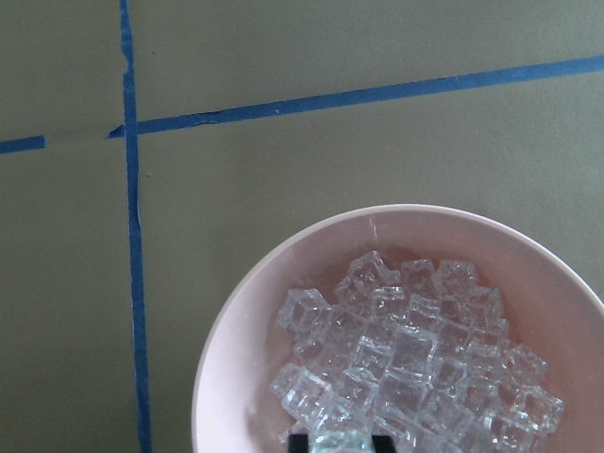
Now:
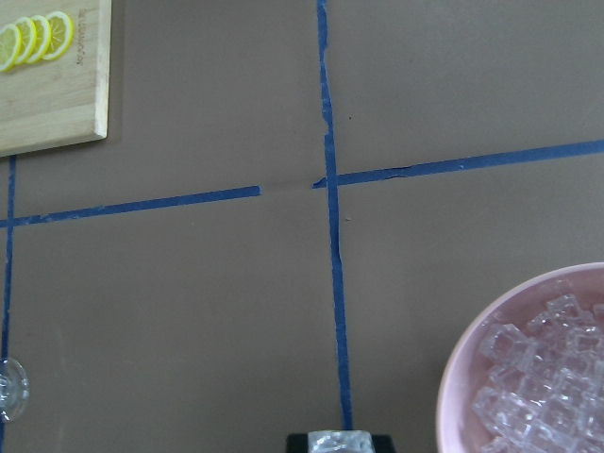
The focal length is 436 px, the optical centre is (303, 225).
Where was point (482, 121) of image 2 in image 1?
[300, 58]
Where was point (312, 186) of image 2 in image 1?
[108, 135]
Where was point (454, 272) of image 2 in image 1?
[267, 233]
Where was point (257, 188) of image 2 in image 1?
[41, 139]
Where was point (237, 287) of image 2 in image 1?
[15, 261]
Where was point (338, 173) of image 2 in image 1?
[138, 119]
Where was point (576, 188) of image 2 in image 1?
[396, 135]
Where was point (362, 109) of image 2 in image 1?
[168, 43]
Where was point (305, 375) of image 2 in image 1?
[96, 364]
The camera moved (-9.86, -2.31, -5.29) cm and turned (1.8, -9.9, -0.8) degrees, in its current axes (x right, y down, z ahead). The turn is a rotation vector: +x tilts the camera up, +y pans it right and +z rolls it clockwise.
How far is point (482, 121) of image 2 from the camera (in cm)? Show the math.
Same point in image 1: (300, 58)
Lens distortion: small
Corrected for the turn = (300, 58) rotated by (-1.8, 9.9, 0.8) degrees = (378, 72)
Shift in x = 378 − 482 = -104 px
Pixels from centre = 378 − 303 = 75 px
Depth = (focal length × move right − pixels from centre × move ahead) / shift = (436 × (-9.86) − 75 × (-5.29)) / (-104) = (-4298.96 − (-396.75)) / (-104) = -3902.21 / (-104) = 37.5 cm
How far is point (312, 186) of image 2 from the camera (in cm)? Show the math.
Same point in image 1: (108, 135)
Lens distortion: small
Corrected for the turn = (108, 135) rotated by (-1.8, 9.9, 0.8) degrees = (195, 152)
Shift in x = 195 − 312 = -117 px
Pixels from centre = 195 − 303 = -108 px
Depth = (focal length × move right − pixels from centre × move ahead) / shift = (436 × (-9.86) − (-108) × (-5.29)) / (-117) = (-4298.96 − 571.32) / (-117) = -4870.28 / (-117) = 41.6 cm
